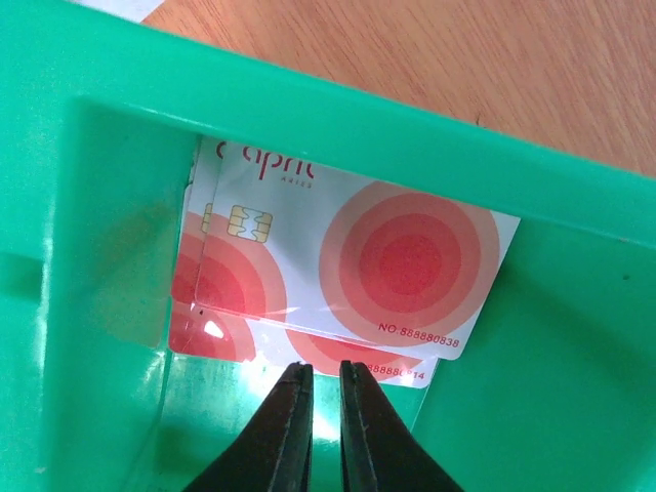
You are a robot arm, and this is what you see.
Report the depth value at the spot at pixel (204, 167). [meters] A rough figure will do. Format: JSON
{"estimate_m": 0.11}
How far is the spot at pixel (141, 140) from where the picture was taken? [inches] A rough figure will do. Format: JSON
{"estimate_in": 3}
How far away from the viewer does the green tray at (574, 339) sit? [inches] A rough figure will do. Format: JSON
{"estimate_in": 4}
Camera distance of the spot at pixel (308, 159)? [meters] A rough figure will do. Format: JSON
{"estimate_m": 0.05}
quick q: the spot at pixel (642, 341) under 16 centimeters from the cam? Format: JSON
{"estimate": true}
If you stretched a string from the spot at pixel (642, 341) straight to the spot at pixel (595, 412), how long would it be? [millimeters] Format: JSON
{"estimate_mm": 18}
